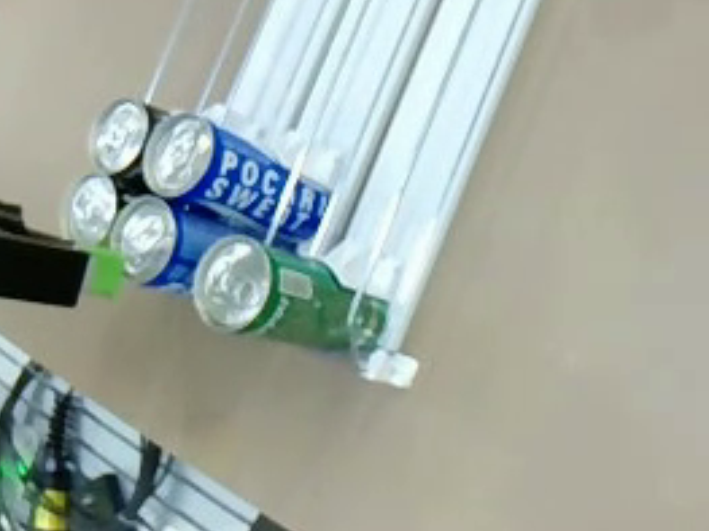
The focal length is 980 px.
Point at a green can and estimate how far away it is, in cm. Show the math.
Pixel: (249, 287)
Edge pixels: (282, 337), (298, 257)
Span in the image = √((298 - 282)² + (337 - 257)²) = 82 px
True span ≈ 4.4 cm
Distance = focal length × true span / span in the image = 980 × 4.4 / 82 = 52.6 cm
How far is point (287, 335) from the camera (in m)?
0.55
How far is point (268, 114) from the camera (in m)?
0.70
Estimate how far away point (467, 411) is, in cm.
59.9
